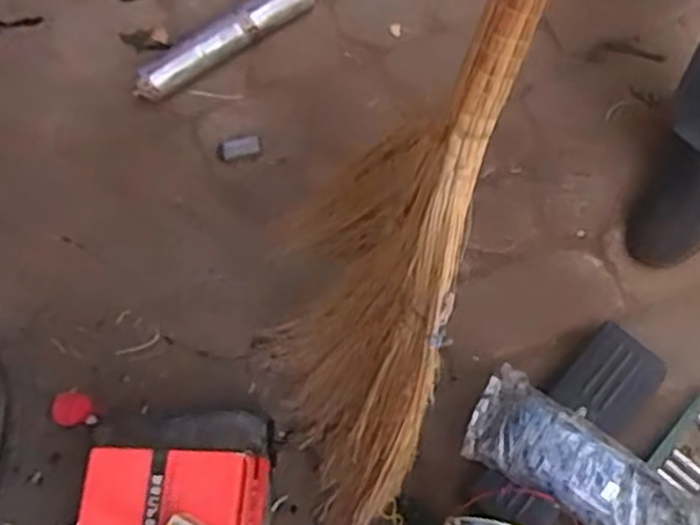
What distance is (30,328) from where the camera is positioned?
107.6cm

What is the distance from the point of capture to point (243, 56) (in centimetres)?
116.5

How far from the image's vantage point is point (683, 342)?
955mm

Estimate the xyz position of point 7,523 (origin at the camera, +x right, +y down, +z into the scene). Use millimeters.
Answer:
(-369, 294, 1003)

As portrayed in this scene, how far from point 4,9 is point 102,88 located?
17.7 cm

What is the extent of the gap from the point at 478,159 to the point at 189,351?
55.3 centimetres

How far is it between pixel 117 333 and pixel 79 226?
0.491ft

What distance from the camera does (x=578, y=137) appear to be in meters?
1.03

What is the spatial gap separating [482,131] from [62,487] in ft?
2.22

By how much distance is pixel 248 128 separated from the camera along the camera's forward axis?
1.14 metres

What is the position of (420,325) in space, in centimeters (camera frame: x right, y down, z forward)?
(6.7, 5.7, 72.3)

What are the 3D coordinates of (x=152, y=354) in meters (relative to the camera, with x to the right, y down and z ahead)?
(-0.232, 0.115, 1.071)

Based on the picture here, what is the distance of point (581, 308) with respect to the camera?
0.99 m

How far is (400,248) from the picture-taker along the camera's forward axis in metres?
0.79

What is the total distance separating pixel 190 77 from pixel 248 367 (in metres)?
0.41

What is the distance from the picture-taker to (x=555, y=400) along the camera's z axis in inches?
35.49

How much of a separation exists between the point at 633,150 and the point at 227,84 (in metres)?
0.56

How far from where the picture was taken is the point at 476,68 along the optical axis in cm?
58.4
